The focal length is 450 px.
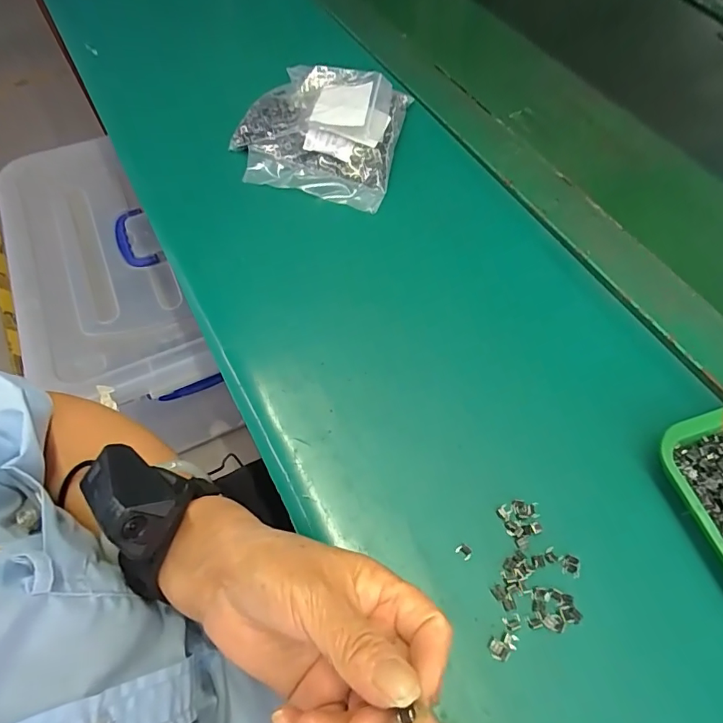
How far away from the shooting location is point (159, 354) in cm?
72.2

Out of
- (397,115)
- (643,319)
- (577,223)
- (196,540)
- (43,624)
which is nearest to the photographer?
(43,624)

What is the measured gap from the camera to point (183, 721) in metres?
0.230

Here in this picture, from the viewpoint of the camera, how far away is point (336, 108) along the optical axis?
408mm

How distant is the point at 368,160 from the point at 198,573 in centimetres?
35.8

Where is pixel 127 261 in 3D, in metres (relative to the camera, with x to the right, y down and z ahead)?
(-0.429, -0.184, 0.828)

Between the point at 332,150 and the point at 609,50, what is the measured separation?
0.549m

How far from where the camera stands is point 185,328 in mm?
754

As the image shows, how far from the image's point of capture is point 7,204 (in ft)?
2.730

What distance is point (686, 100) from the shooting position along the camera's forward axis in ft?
1.784

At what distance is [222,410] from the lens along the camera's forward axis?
1046 millimetres

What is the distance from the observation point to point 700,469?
0.285 metres

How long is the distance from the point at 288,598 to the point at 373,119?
39.4 cm

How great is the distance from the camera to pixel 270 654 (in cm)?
21.7

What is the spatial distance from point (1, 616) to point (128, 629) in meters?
0.068

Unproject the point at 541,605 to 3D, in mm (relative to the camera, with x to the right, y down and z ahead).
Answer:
(101, 138, 255)

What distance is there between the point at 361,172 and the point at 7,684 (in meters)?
0.407

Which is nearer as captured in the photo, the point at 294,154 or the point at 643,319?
the point at 643,319

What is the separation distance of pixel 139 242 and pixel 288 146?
53.8cm

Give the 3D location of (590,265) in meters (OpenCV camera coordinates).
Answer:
(0.192, -0.081, 0.379)

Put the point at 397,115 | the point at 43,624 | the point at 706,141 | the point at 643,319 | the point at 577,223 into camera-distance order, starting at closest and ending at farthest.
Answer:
the point at 43,624, the point at 643,319, the point at 577,223, the point at 397,115, the point at 706,141

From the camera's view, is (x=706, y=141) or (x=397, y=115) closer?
(x=397, y=115)
